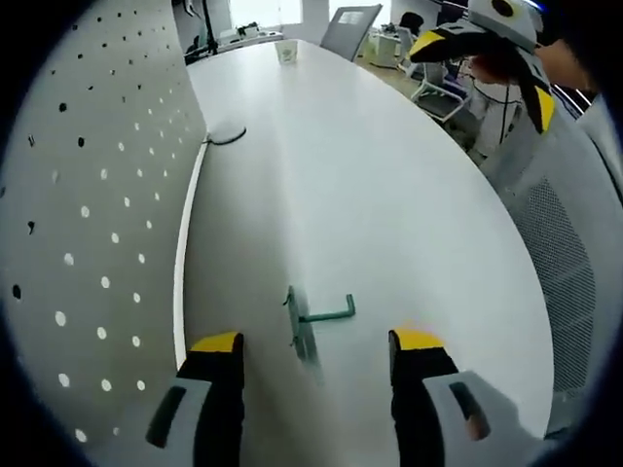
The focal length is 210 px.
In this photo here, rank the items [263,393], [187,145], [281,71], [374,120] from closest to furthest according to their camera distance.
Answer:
[263,393], [187,145], [374,120], [281,71]

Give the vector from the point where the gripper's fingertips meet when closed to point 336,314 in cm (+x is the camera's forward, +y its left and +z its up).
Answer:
(0.2, -1.6, 0.1)

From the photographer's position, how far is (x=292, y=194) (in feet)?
0.586

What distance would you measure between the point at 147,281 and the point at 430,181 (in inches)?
10.30

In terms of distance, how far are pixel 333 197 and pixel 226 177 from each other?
113 mm

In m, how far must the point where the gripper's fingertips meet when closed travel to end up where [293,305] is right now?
0.013

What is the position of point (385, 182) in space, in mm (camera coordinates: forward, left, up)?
(185, -68, 54)

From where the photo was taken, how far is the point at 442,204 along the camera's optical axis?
173mm

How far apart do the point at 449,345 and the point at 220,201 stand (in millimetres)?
228

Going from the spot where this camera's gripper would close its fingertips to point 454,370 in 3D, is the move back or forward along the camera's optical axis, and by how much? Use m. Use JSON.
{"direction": "back", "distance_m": 0.067}

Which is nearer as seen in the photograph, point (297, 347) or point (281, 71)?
point (297, 347)

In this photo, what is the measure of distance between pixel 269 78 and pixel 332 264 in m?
0.469

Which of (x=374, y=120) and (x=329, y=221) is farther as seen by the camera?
(x=374, y=120)

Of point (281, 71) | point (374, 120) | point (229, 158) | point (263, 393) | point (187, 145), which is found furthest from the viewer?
point (281, 71)

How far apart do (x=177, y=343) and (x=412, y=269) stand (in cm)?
18.3

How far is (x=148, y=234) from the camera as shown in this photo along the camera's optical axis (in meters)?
0.105

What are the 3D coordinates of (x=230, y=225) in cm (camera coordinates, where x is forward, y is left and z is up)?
(16.4, 7.2, 1.1)

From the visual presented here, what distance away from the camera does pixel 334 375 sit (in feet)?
0.355

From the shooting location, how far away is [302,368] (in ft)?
0.364

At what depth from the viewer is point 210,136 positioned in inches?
9.37

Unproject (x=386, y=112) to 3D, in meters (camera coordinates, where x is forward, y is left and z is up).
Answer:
(0.264, -0.113, 0.196)

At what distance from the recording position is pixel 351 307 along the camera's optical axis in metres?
0.128

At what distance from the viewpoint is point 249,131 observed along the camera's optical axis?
237mm

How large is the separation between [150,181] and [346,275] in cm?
16.0

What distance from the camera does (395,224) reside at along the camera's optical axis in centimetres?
16.2

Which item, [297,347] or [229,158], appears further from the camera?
[229,158]

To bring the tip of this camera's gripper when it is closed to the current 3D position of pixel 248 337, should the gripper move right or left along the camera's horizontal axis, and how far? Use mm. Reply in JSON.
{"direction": "left", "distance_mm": 41}
